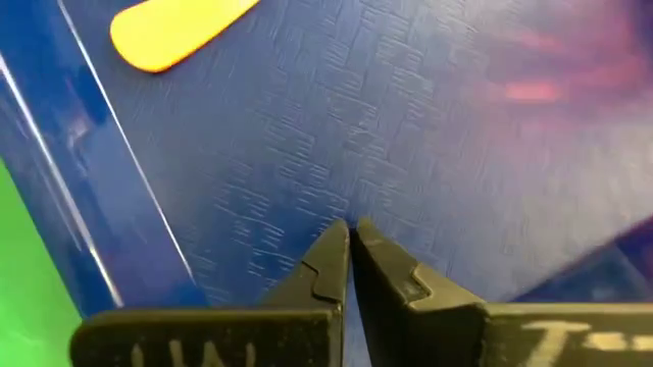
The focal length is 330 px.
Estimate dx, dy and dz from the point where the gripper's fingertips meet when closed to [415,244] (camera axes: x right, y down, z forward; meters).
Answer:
(0.021, 0.003, 0.005)

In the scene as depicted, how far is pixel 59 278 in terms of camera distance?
0.099 m

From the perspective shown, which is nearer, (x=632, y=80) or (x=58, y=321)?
(x=58, y=321)

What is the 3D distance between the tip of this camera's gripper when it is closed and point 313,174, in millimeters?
25

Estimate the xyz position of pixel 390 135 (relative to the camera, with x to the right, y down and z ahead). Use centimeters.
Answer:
(2.2, -1.6, 11.3)

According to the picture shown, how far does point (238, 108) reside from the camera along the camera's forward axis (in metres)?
0.107

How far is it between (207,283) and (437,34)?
11.5 cm

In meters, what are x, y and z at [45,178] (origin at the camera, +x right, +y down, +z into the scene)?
(-0.084, -0.001, 0.098)

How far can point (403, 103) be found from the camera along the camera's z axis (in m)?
0.114

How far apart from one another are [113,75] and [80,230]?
0.049m

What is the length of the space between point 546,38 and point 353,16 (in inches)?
2.89

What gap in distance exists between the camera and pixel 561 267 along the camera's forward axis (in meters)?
0.123

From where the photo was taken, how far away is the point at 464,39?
0.117 metres

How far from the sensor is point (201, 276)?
0.347 feet

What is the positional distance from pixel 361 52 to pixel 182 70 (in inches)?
2.32

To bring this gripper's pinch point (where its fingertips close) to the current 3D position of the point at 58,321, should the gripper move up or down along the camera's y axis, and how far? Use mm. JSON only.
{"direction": "down", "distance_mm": 24}

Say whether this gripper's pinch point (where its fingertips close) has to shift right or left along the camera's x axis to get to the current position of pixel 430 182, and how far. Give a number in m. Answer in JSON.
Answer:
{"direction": "right", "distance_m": 0.026}

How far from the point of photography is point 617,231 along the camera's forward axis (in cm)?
12.7

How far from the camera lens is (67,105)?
101mm

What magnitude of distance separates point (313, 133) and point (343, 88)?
0.018 m

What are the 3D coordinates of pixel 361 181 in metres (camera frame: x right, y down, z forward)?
(0.012, 0.000, 0.112)

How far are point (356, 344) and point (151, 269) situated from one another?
7.0 cm

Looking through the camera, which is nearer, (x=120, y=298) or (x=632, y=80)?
(x=120, y=298)

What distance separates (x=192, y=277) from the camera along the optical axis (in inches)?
4.15
